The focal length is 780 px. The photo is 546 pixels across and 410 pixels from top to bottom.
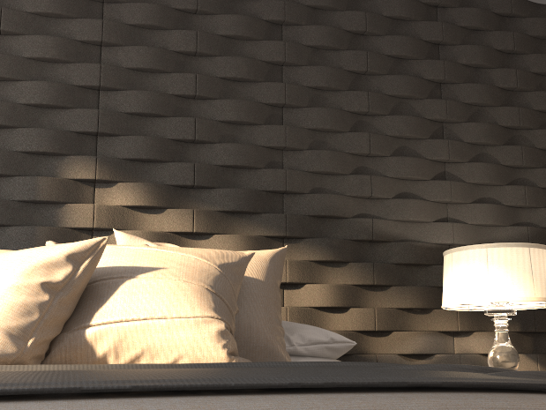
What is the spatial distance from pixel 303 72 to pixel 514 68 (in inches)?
44.6

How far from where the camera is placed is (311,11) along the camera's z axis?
3.61 m

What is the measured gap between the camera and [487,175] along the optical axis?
3.64 metres

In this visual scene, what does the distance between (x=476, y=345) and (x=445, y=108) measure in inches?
44.0

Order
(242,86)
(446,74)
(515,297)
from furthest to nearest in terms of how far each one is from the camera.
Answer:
(446,74) > (242,86) > (515,297)

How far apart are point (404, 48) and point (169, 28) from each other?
1.11 meters

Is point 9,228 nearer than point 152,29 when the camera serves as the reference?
Yes

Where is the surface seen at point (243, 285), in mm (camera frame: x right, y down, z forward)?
(-95, 263, 2551)

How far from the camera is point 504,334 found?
305 cm

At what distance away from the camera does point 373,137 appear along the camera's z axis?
3.53 meters

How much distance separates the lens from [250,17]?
11.5ft

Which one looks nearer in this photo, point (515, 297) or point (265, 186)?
point (515, 297)

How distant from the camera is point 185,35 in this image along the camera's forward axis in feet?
11.1

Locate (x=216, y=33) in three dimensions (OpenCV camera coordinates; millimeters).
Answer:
(-248, -759, 3456)

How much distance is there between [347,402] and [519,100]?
298 centimetres

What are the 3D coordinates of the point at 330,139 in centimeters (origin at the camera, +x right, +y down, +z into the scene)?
(26, -30, 351)

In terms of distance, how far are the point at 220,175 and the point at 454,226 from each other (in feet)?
3.64

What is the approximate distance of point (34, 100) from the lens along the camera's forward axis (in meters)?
3.17

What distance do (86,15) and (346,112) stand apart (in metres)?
1.20

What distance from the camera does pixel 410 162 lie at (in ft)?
11.6

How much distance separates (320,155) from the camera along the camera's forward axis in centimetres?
344

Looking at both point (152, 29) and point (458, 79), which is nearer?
point (152, 29)

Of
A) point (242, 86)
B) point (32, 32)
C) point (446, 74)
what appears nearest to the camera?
point (32, 32)
